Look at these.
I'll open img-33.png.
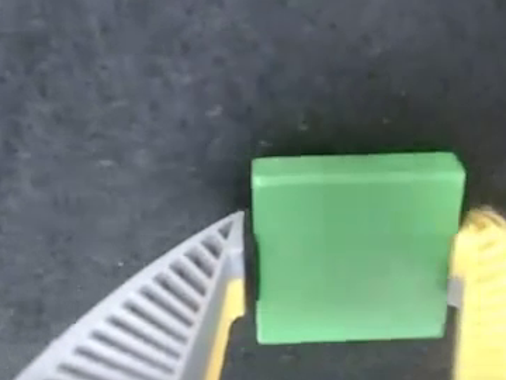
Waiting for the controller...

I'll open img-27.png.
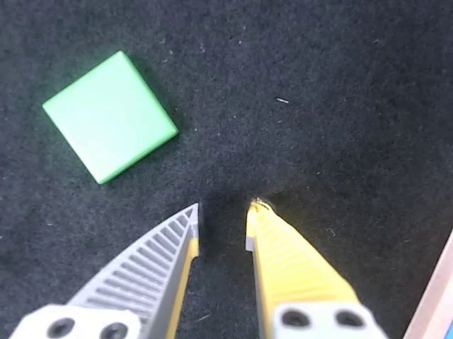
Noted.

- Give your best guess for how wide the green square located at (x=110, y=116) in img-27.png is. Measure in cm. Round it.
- 3 cm
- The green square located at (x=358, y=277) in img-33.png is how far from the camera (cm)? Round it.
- 11 cm
